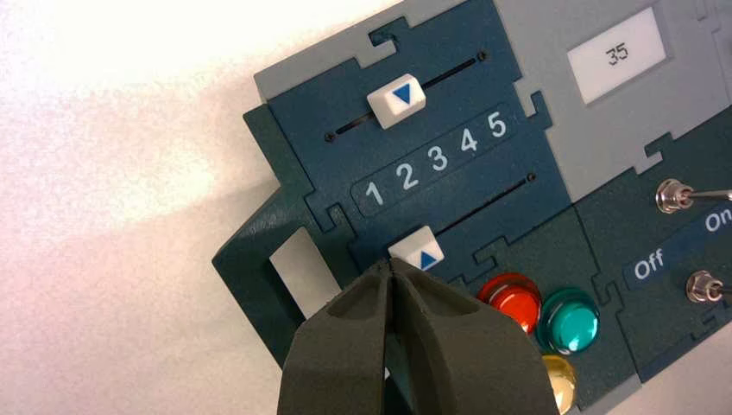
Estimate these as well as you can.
Estimate the camera's range to the bottom slider. [inches]
about 5.9 in
gripper aperture needed for the twin white knob, in inches?
about 0.5 in
In the real world, how long is the twin white knob, in inches?
about 0.7 in
I'd like the distance from the camera to the twin white knob. [inches]
about 5.2 in
